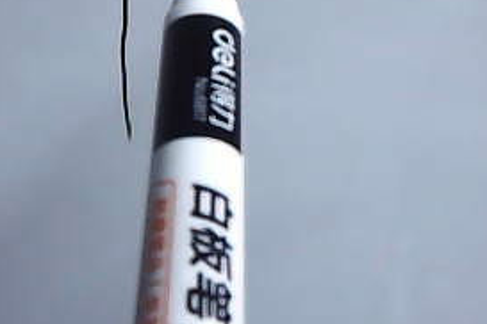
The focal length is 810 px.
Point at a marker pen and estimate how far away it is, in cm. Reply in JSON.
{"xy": [188, 228], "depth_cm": 11.0}
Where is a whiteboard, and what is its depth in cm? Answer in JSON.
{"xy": [446, 31], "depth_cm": 40.8}
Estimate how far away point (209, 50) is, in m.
0.135
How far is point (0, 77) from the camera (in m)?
0.485
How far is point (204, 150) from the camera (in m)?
0.121
